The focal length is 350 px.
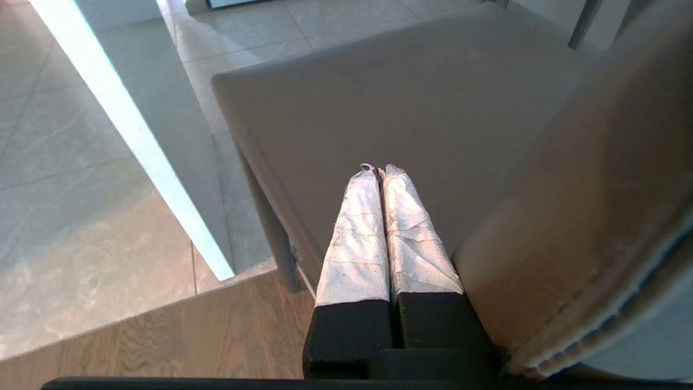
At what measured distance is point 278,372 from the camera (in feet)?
2.453

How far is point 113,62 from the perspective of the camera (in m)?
0.455

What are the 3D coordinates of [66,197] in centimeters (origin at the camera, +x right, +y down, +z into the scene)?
(-87.6, -0.3, 108.9)

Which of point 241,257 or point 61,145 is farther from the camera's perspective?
point 61,145

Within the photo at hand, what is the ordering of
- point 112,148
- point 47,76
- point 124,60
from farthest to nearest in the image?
point 47,76, point 112,148, point 124,60

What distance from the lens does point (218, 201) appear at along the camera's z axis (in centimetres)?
99.9

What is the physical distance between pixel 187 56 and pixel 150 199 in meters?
0.907

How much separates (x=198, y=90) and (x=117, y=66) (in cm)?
109.2

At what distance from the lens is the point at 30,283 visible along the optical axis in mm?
894

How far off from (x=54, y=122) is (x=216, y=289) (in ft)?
3.584

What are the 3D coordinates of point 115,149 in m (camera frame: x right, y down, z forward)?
(-0.823, -0.175, 1.241)

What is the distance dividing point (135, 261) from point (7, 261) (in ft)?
1.155

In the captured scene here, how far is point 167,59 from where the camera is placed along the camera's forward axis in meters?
0.824

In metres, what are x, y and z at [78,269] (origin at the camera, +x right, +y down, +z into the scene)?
(-0.705, 0.185, 0.916)

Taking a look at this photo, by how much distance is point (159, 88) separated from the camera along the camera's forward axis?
66.3 cm

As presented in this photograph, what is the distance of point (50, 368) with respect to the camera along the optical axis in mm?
760

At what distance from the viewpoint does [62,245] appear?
0.968 meters

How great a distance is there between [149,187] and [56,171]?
1.184ft

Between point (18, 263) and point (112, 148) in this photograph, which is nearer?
point (18, 263)

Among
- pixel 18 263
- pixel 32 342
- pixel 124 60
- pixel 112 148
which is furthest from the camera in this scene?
pixel 112 148

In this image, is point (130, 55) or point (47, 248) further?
point (47, 248)

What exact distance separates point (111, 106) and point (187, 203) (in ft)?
0.736

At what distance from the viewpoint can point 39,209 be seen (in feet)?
3.479
